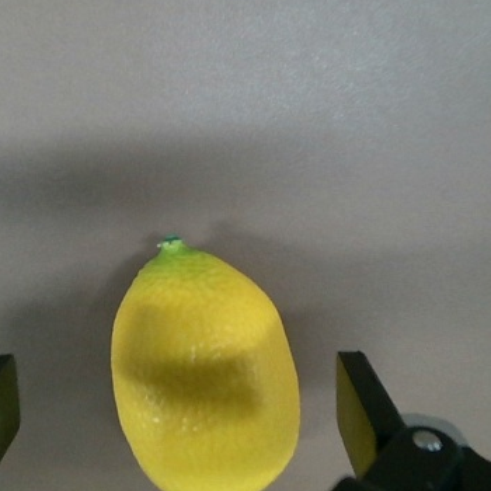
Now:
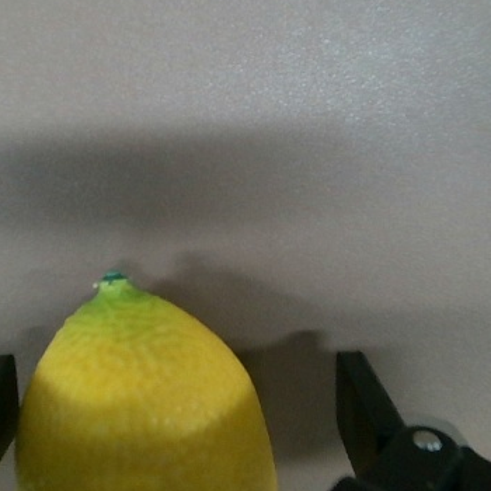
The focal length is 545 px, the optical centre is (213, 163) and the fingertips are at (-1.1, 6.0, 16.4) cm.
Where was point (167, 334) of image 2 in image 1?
[216, 274]
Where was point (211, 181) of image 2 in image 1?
[230, 168]
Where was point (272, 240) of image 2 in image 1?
[284, 209]
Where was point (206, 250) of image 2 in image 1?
[234, 219]
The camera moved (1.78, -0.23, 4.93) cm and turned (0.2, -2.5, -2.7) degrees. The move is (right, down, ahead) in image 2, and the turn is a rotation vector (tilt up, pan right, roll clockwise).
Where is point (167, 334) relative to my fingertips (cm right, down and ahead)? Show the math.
Match in image 1: (216, 274)
Lens distortion: small
With the camera's turn undone = (216, 274) rotated by (-0.2, 2.5, 2.7) degrees = (235, 277)
Parallax in x = 235 − 167 = 68 px
Pixels from centre = 235 − 213 = 22 px
Depth = (focal length × move right − pixels from centre × move ahead) / parallax = (545 × 1.78 − 22 × 4.93) / 68 = (970.1 − 108.46) / 68 = 861.64 / 68 = 12.7 cm
Right of the camera = (x − centre x) × depth / focal length = (167 − 213) × 12.7 / 545 = -1.1 cm
Down from the camera = (y − centre y) × depth / focal length = (334 − 163) × 12.7 / 545 = 4.0 cm
Offset = (right, down, depth) − fingertips = (-1.1, 4.0, 12.7) − (-1.1, 6.0, 16.4) = (0.0, -2.0, -3.7) cm
Between the fingers? no
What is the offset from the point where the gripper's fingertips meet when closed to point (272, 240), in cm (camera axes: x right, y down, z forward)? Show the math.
Match in image 1: (284, 209)
Lens distortion: small
With the camera's turn undone = (284, 209) rotated by (-0.2, 2.5, 2.7) degrees = (306, 215)
Parallax in x = 306 − 272 = 34 px
Pixels from centre = 306 − 213 = 93 px
Depth = (focal length × move right − pixels from centre × move ahead) / parallax = (545 × 1.78 − 93 × 4.93) / 34 = (970.1 − 458.49) / 34 = 511.61 / 34 = 15.0 cm
Right of the camera = (x − centre x) × depth / focal length = (272 − 213) × 15.0 / 545 = 1.6 cm
Down from the camera = (y − centre y) × depth / focal length = (240 − 163) × 15.0 / 545 = 2.1 cm
Offset = (right, down, depth) − fingertips = (1.6, 2.1, 15.0) − (-1.1, 6.0, 16.4) = (2.7, -3.9, -1.4) cm
Between the fingers? no
